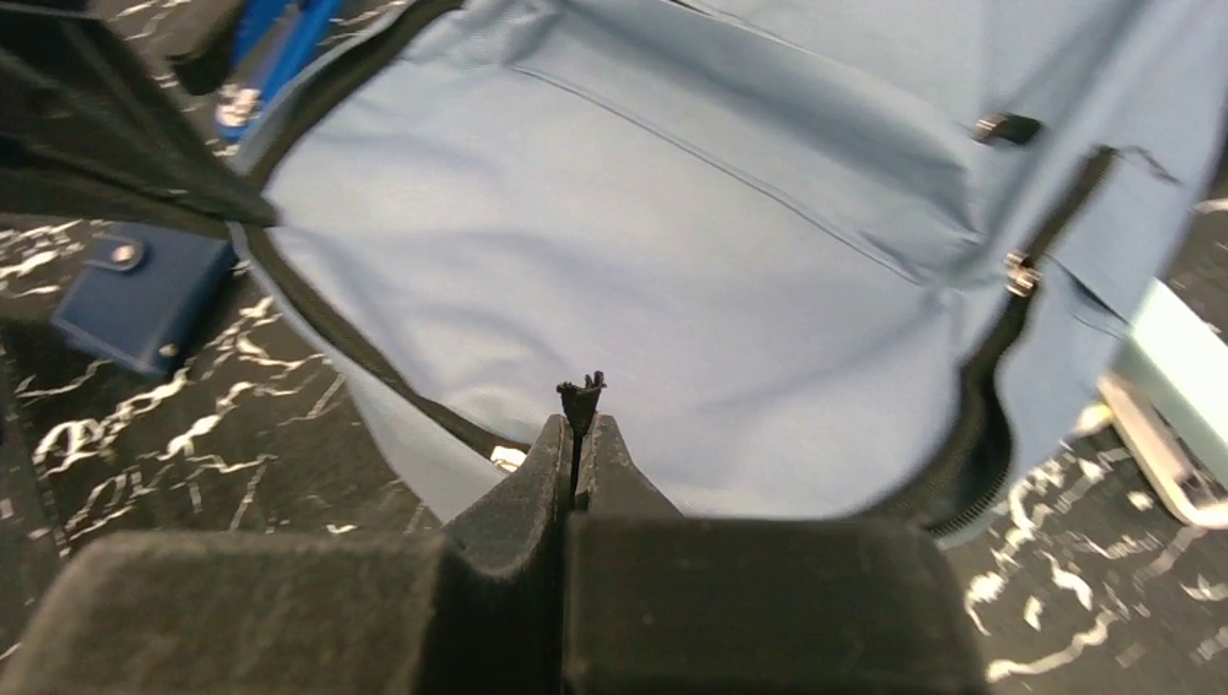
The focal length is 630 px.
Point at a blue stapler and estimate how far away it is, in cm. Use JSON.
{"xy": [283, 32], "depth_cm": 40.3}
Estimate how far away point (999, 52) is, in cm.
25.6
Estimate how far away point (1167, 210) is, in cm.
23.1
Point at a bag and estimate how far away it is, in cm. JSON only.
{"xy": [811, 210], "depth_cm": 26.5}
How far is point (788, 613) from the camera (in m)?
0.031
